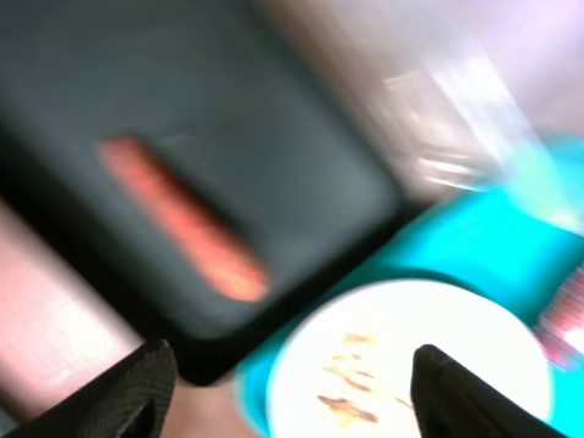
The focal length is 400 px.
| viewer distance to the surface at (535, 209) | 257 mm. |
| viewer distance to the surface at (83, 65) | 235 mm. |
| the surface at (117, 279) camera distance | 269 mm. |
| estimated depth of the surface at (456, 354) | 274 mm. |
| viewer distance to the surface at (505, 275) | 269 mm. |
| depth at the surface at (393, 135) | 245 mm. |
| 3D dist the surface at (505, 275) to the surface at (459, 125) | 109 mm. |
